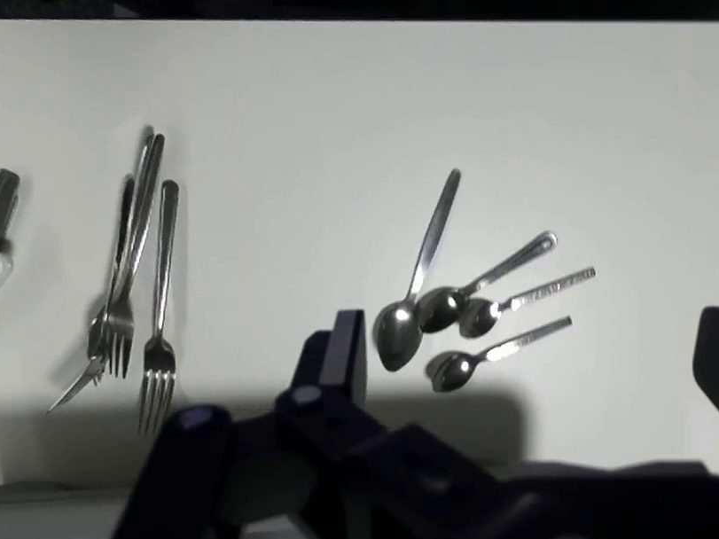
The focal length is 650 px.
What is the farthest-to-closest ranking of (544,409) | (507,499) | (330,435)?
(544,409)
(330,435)
(507,499)

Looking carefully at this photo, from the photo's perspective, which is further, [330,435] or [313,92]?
[313,92]

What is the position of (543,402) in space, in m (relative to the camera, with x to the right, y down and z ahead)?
(0.156, 0.114, 0.541)

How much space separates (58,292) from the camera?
0.51 m

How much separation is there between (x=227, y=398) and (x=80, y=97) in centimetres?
25.0

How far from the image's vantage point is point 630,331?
0.53 meters

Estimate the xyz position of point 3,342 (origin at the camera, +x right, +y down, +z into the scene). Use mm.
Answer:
(-268, 55, 523)

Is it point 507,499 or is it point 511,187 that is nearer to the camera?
point 507,499

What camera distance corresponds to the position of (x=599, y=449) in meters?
0.55

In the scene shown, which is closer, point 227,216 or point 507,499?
point 507,499

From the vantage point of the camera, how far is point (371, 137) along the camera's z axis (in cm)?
48.6

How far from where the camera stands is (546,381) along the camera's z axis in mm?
537

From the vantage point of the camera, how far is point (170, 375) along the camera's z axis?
53.1 cm

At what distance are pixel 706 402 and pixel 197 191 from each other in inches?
18.11

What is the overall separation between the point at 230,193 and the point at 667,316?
1.206ft

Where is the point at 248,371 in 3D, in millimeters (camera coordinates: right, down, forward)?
(-88, 82, 531)

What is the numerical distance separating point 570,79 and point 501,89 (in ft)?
0.18

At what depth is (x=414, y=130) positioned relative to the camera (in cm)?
48.5

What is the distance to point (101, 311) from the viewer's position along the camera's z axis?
50.9 cm

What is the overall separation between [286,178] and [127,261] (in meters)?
0.13

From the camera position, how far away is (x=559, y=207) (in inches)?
19.71

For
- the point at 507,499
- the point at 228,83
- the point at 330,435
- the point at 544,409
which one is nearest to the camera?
the point at 507,499

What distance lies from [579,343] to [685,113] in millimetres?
202
